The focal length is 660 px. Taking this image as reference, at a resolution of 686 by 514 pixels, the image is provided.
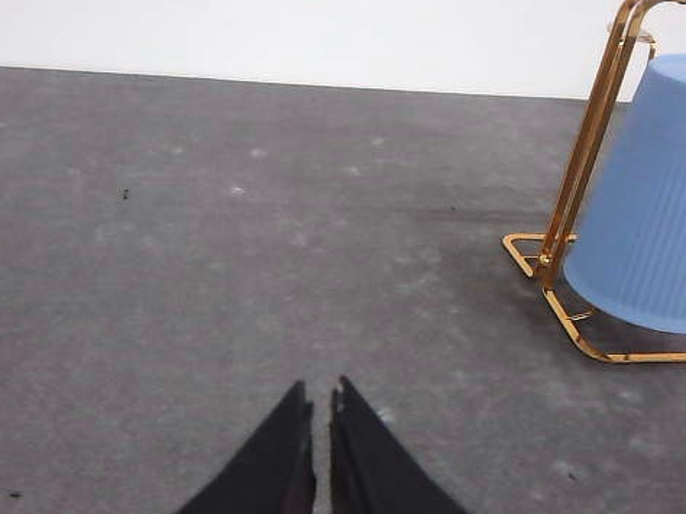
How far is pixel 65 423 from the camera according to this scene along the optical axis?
0.891 feet

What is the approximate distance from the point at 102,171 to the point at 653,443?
38.8cm

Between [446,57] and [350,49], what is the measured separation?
0.338ft

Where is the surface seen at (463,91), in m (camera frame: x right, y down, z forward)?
(0.133, -0.182, 0.725)

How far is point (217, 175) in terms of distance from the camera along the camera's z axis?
490mm

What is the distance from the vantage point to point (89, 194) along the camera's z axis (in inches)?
17.41

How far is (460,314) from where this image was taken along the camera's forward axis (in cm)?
37.1

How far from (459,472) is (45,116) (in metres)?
0.459

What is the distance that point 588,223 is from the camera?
13.12 inches

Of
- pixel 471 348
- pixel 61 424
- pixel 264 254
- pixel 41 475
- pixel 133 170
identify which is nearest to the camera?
pixel 41 475

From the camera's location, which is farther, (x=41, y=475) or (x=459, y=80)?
(x=459, y=80)

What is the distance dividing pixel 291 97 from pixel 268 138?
11.9 cm

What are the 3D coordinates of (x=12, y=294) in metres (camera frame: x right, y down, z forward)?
(-0.173, 0.020, 0.340)

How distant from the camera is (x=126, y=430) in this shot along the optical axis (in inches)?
10.72

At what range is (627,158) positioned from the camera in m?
0.305

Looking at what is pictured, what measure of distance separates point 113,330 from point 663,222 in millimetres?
262

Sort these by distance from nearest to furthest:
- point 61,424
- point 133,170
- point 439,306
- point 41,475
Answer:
1. point 41,475
2. point 61,424
3. point 439,306
4. point 133,170

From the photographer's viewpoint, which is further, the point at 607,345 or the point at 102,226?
the point at 102,226

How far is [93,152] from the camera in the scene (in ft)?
1.640

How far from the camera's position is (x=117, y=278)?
0.363 meters

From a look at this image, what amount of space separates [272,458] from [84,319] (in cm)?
26.4

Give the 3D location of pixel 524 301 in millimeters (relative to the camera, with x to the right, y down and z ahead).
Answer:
(106, 26, 390)

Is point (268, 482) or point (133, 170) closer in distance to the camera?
point (268, 482)
